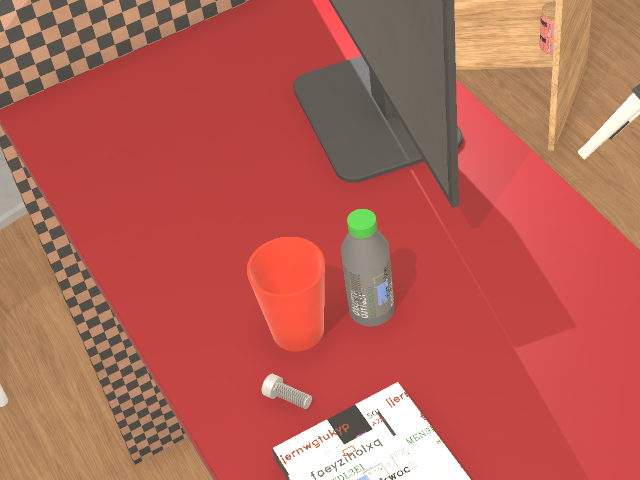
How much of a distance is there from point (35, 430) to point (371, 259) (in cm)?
137.3

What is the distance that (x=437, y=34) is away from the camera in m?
1.176

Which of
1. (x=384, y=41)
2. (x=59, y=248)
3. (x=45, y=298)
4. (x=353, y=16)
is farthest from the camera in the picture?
(x=45, y=298)

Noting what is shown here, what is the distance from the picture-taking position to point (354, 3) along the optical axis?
146.6 centimetres

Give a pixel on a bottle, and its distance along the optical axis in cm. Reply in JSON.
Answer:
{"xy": [367, 270], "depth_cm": 126.3}

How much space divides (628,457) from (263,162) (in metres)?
0.598

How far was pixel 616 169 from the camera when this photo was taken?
2.731 m

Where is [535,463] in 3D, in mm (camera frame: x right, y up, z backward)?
(217, -225, -1200)

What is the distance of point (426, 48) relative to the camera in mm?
1228

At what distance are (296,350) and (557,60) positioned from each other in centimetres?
146.6

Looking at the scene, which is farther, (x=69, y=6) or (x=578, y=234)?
(x=69, y=6)

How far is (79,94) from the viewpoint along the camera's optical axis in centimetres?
165.6

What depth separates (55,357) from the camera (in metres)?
2.538

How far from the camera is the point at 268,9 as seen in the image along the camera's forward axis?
1739mm

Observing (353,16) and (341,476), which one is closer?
(341,476)

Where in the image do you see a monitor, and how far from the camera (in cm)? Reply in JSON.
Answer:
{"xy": [397, 75], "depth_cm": 137.6}

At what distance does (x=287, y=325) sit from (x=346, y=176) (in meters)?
0.275

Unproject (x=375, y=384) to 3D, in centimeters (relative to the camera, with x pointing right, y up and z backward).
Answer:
(6.0, -15.6, -128.4)

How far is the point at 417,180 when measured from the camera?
1.479 m
